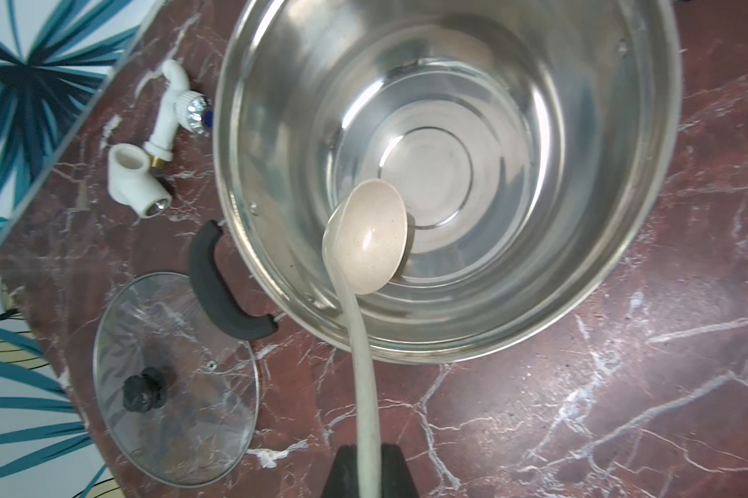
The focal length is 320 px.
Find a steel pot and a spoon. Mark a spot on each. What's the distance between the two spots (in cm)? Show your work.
Steel pot: pixel (506, 106), depth ≈ 26.7 cm
Spoon: pixel (363, 242), depth ≈ 26.1 cm
Offset in the image plane ≈ 16.3 cm
Depth offset = 26.7 - 26.1 = 0.6 cm
Total distance = √(offset in the image plane² + depth offset²) = √(16.3² + 0.6²) = 16.3 cm
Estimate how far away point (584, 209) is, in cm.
19.3
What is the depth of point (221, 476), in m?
0.367
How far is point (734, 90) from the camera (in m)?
0.234
